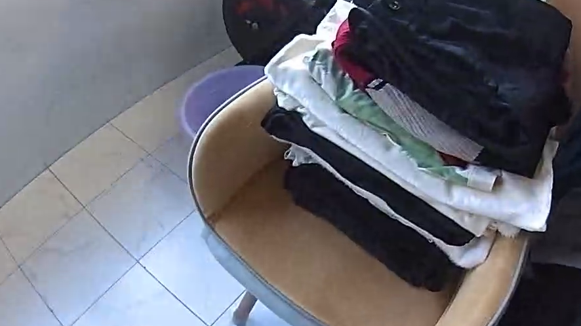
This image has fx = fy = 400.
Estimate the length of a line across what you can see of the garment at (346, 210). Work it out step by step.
Actual span ~ 33.8 cm
Edge pixels: (287, 169), (449, 283)
Apparent span = sqrt((449 - 287)**2 + (283 - 169)**2) = 198 px
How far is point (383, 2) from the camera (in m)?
0.48
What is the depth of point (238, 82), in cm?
142.3
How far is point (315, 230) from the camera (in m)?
0.68
